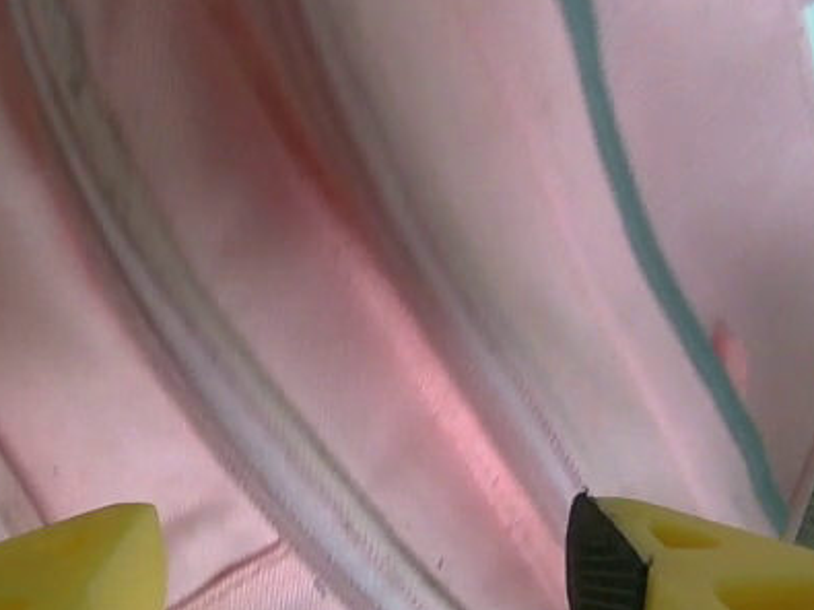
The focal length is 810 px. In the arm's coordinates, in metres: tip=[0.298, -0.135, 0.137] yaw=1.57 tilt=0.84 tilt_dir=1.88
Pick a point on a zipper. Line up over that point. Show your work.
Zipper: pixel (233, 404)
Where the gripper would land: (114, 400)
Offset right in the picture ≈ 0.016 m
Offset up in the picture ≈ -0.003 m
Picture right, in the arm's axes = (cos(yaw), sin(yaw)) = (cos(1.57), sin(1.57)) = (0.001, 1.000)
Picture up, in the arm's axes = (-sin(yaw), cos(yaw)) = (-1.000, 0.001)
Move = offset right · picture right + offset up · picture up = 0.016 · (0.001, 1.000) + (-0.003) · (-1.000, 0.001) = (0.003, 0.016) m
Target = tip + move = (0.298, -0.135) + (0.003, 0.016) = (0.301, -0.119) m
Distance to move = √(0.003² + 0.016²) = 0.016 m
Lined up before the move (within 0.02 m)? 0.016 < 0.02, so yes
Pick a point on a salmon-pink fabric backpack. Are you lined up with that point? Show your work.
Salmon-pink fabric backpack: pixel (343, 157)
Where the gripper would land: (114, 400)
Offset right in the picture ≈ 0.033 m
Offset up in the picture ≈ 0.039 m
Picture right, in the arm's axes = (cos(yaw), sin(yaw)) = (cos(1.57), sin(1.57)) = (0.001, 1.000)
Picture up, in the arm's axes = (-sin(yaw), cos(yaw)) = (-1.000, 0.001)
Move = offset right · picture right + offset up · picture up = 0.033 · (0.001, 1.000) + 0.039 · (-1.000, 0.001) = (-0.039, 0.033) m
Target = tip + move = (0.298, -0.135) + (-0.039, 0.033) = (0.259, -0.102) m
Distance to move = √((-0.039)² + 0.033²) = 0.051 m
Lined up (within 0.02 m)? 0.051 ≥ 0.02, so no
